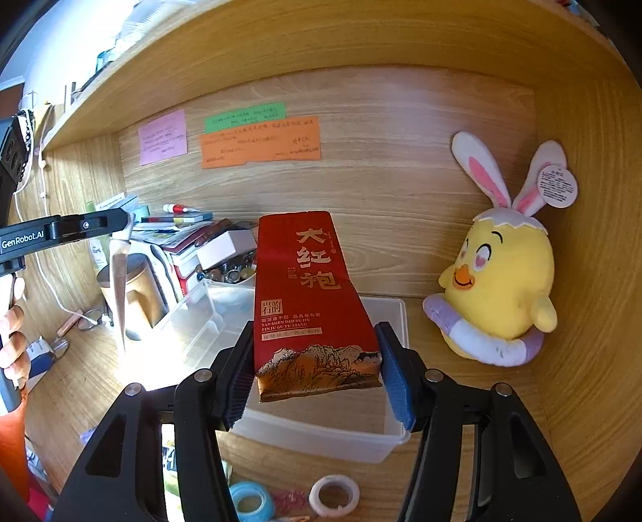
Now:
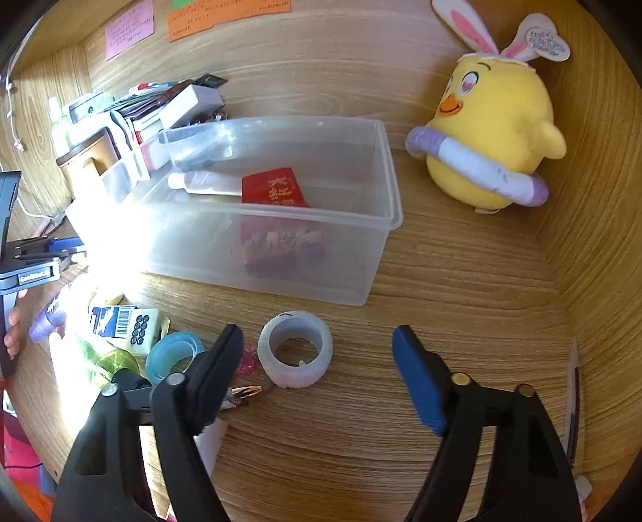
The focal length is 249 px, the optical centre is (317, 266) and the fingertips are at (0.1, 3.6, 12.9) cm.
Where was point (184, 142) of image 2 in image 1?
[223, 291]
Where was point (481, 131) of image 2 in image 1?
[488, 309]
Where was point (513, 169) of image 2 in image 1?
[511, 338]
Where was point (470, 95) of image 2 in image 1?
[482, 272]
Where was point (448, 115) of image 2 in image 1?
[461, 289]
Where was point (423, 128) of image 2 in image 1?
[439, 301]
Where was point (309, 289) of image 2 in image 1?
[342, 456]
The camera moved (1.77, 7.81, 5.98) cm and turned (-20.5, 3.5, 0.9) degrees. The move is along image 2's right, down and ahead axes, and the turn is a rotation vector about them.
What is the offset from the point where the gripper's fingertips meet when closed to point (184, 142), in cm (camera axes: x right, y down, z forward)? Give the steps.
Same point in image 1: (223, 291)
Lens distortion: too large to triangulate
Depth by eye ~ 23.8 cm
Right of the camera ~ -15.8 cm
Down from the camera ~ -14.7 cm
From the fingertips = (right, down, depth) - fingertips = (-15.8, -14.7, 23.8) - (0.1, 3.6, 12.9) = (-15.9, -18.3, 10.9) cm
Between the fingers? no
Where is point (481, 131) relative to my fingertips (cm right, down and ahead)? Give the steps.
Same point in image 1: (488, 309)
Lens distortion: too large to triangulate
Depth by eye ~ 15.0 cm
Right of the camera ~ 13.6 cm
Down from the camera ~ -11.2 cm
From the fingertips = (right, down, depth) - fingertips = (13.6, -11.2, 15.0) - (0.1, 3.6, 12.9) = (13.5, -14.8, 2.1) cm
Between the fingers? no
